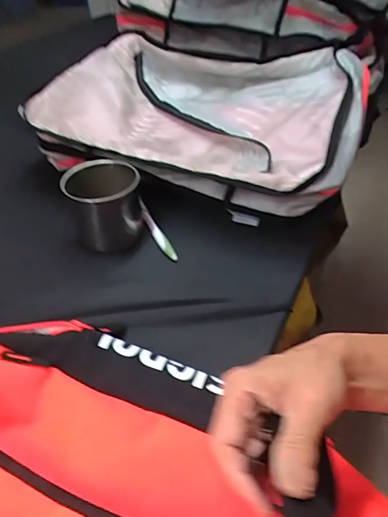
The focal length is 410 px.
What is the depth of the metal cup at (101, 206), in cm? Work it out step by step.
Opposite edges: (101, 159), (101, 252)
Real size ≈ 13.6 cm
Apparent size = 252 - 159 = 93 px
Depth = focal length * real size / apparent size = 410 * 13.6 / 93 = 60.0 cm
